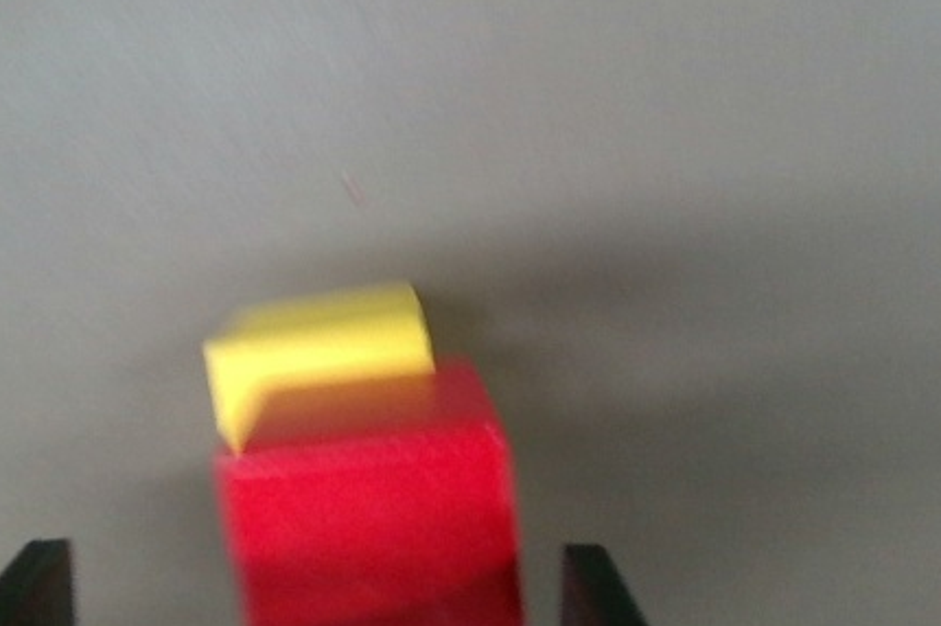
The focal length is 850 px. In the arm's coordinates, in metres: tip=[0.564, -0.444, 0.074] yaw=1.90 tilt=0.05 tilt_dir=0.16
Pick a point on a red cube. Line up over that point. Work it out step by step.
Red cube: pixel (368, 532)
Where the gripper would land: (319, 564)
Gap right in the picture ~ 0.010 m
Gap up in the picture ~ 0.008 m
Picture right, in the arm's axes = (cos(yaw), sin(yaw)) = (cos(1.90), sin(1.90)) = (-0.323, 0.946)
Picture up, in the arm's axes = (-sin(yaw), cos(yaw)) = (-0.946, -0.323)
Move = gap right * picture right + gap up * picture up = 0.010 * (-0.323, 0.946) + 0.008 * (-0.946, -0.323) = (-0.011, 0.007) m
New position = tip + move = (0.564, -0.444) + (-0.011, 0.007) = (0.553, -0.437) m
Distance to move = sqrt((-0.011)**2 + 0.007**2) = 0.013 m
Already lined up (within 0.02 m)? 0.013 < 0.02, so yes
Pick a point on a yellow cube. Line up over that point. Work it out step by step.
Yellow cube: pixel (316, 349)
Where the gripper would land: (319, 564)
Gap right in the picture ~ -0.004 m
Gap up in the picture ~ 0.030 m
Picture right, in the arm's axes = (cos(yaw), sin(yaw)) = (cos(1.90), sin(1.90)) = (-0.323, 0.946)
Picture up, in the arm's axes = (-sin(yaw), cos(yaw)) = (-0.946, -0.323)
Move = gap right * picture right + gap up * picture up = -0.004 * (-0.323, 0.946) + 0.030 * (-0.946, -0.323) = (-0.027, -0.013) m
New position = tip + move = (0.564, -0.444) + (-0.027, -0.013) = (0.537, -0.457) m
Distance to move = sqrt((-0.027)**2 + (-0.013)**2) = 0.030 m
Already lined up (within 0.02 m)? 0.030 >= 0.02, so no
